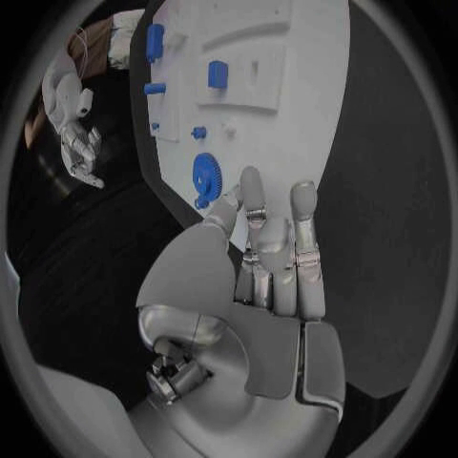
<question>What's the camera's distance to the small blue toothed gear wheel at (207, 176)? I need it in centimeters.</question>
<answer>17.3 cm</answer>
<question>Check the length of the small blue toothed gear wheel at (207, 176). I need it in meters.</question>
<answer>0.076 m</answer>
